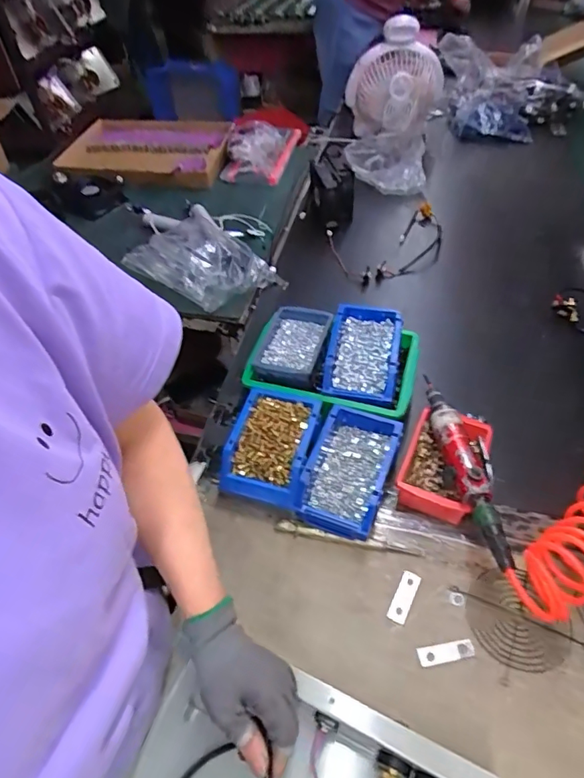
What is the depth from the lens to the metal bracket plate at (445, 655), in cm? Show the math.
Opposite edges: (418, 658), (474, 648)
Real size parallel to the image plane ≈ 6.4 cm
Apparent size = √((474 − 418)² + (658 − 648)²) = 57 px
Focal length ≈ 500 px
Distance from the camera = focal length × real size ÷ apparent size = 500 × 6.4 ÷ 57 = 56.1 cm
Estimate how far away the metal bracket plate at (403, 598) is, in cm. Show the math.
Opposite edges: (413, 573), (393, 622)
Real size parallel to the image plane ≈ 6.4 cm
Apparent size = √((413 − 393)² + (622 − 573)²) = 53 px
Distance from the camera = focal length × real size ÷ apparent size = 500 × 6.4 ÷ 53 = 60.4 cm
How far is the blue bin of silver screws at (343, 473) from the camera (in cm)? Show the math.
Opposite edges: (365, 412), (325, 531)
Real size parallel to the image plane ≈ 16.8 cm
Apparent size = √((365 − 325)² + (531 − 412)²) = 126 px
Distance from the camera = focal length × real size ÷ apparent size = 500 × 16.8 ÷ 126 = 66.7 cm
